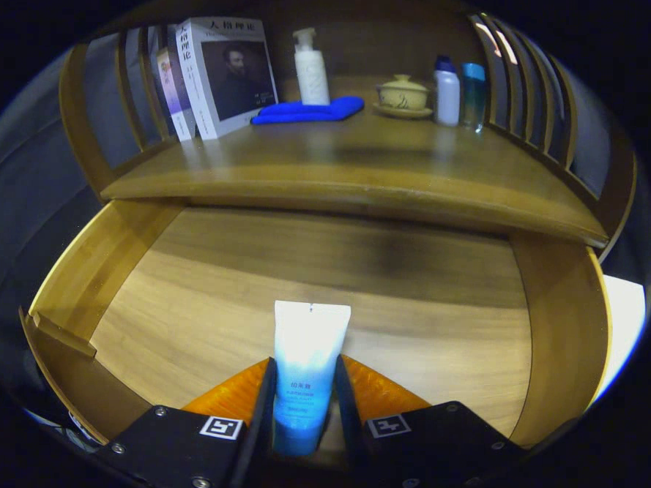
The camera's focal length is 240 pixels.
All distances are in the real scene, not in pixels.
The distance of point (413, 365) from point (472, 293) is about 4.0 inches.
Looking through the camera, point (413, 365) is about 6.3 inches away.
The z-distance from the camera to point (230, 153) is 8.3 inches.
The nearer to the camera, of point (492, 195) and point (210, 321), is point (492, 195).
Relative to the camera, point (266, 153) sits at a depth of 7.6 inches.
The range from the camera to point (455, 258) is 9.3 inches.
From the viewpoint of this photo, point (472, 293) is 7.9 inches away.
